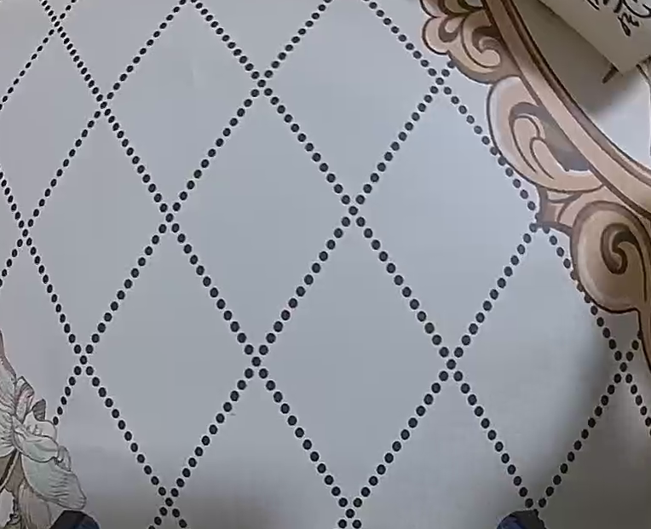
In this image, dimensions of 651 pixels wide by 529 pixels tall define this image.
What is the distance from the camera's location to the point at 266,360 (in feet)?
0.584

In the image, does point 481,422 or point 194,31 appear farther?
point 194,31

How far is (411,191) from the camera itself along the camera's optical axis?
184mm

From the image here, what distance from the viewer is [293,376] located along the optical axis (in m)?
0.176

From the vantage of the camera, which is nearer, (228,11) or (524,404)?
(524,404)

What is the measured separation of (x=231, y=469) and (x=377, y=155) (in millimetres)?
124

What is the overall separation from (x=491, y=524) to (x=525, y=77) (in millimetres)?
169

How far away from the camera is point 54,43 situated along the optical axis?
20.9cm

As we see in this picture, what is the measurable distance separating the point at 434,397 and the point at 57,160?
0.580 feet

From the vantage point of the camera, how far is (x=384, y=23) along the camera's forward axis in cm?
19.6

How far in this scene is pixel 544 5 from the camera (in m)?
0.194

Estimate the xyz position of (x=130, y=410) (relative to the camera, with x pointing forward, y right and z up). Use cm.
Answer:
(17.8, -7.2, -5.2)

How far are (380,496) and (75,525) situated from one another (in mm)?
108

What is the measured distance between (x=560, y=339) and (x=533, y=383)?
0.061 feet

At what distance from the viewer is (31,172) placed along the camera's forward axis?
0.651 ft

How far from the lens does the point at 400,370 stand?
0.174 meters

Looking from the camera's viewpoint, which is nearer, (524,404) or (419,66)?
(524,404)

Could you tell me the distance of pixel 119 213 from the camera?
0.191 m

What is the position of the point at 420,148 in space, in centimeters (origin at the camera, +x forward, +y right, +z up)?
(18.6, 3.4, 4.3)

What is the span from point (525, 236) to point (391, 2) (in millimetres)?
109

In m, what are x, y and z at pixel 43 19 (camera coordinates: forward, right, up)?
(0.213, -0.134, 0.129)
